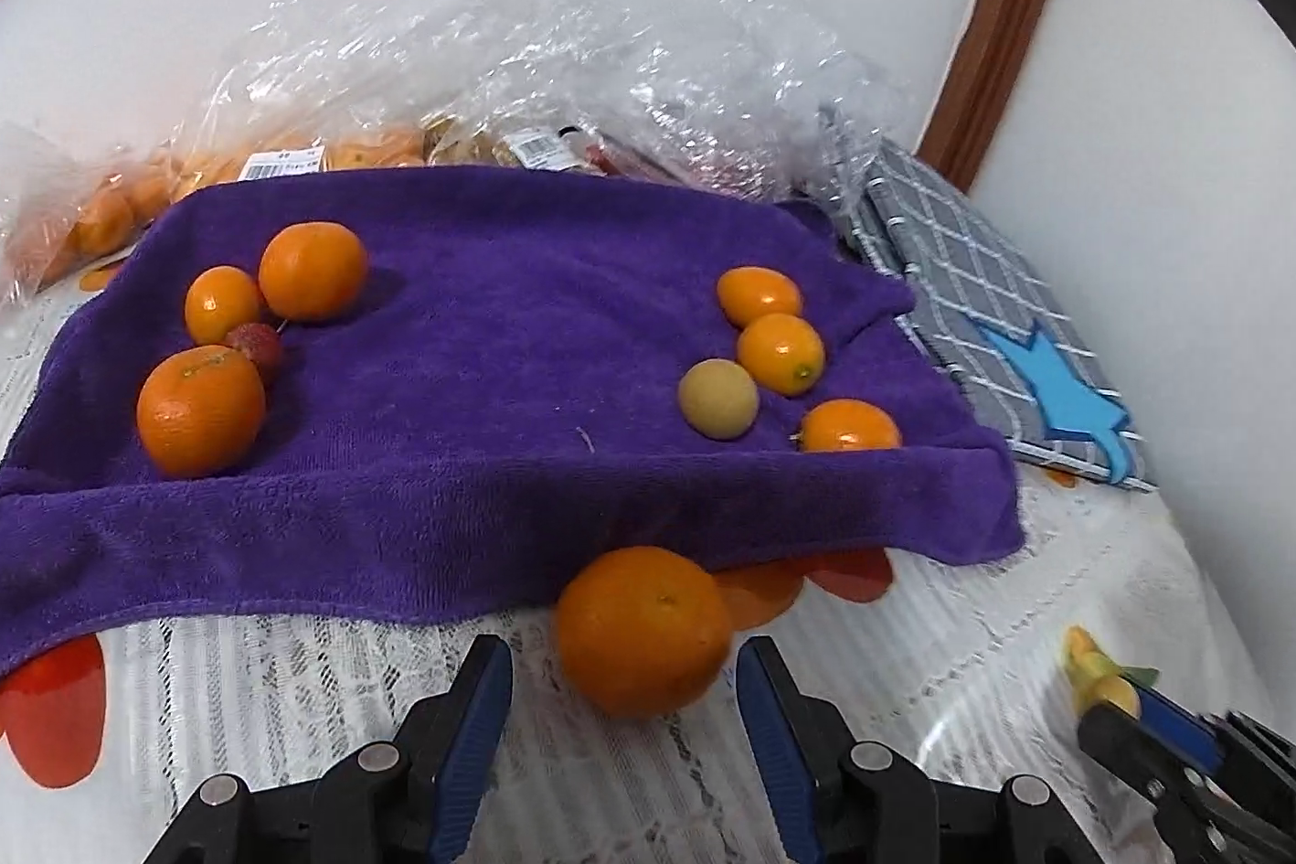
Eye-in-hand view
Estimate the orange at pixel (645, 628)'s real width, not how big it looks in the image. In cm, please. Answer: Probably around 3.8 centimetres.
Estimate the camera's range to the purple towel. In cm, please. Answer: The camera is 17.0 centimetres from the purple towel.
